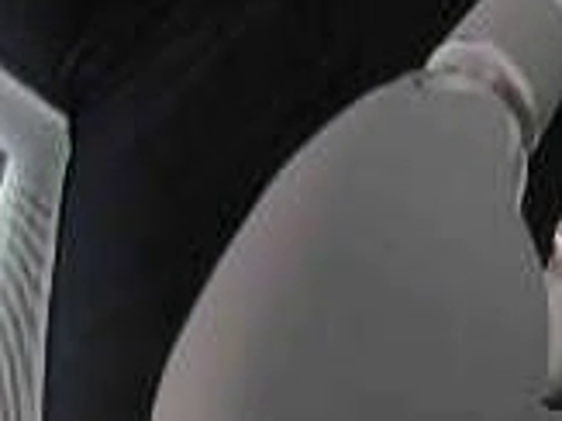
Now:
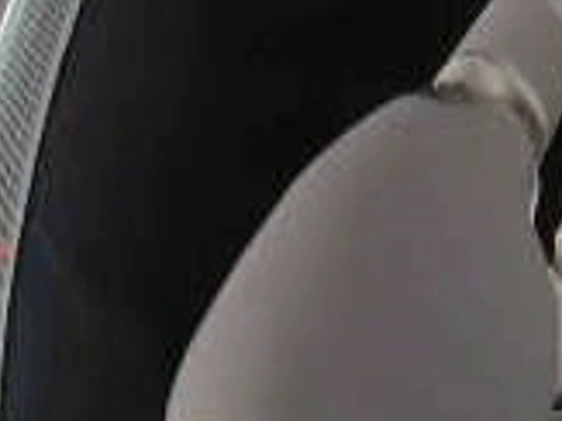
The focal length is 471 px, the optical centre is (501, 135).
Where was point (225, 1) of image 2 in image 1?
[190, 193]
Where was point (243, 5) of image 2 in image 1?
[207, 191]
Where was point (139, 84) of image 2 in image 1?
[127, 299]
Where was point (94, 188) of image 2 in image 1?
[105, 413]
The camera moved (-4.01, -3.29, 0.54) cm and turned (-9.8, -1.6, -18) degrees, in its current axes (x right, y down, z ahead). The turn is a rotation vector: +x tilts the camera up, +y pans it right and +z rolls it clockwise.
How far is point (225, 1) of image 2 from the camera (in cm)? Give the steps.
Match in image 1: (190, 193)
Lens distortion: too large to triangulate
Depth ~ 98.5 cm
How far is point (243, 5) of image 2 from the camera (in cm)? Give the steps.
Match in image 1: (207, 191)
Lens distortion: too large to triangulate
Depth ~ 96.0 cm
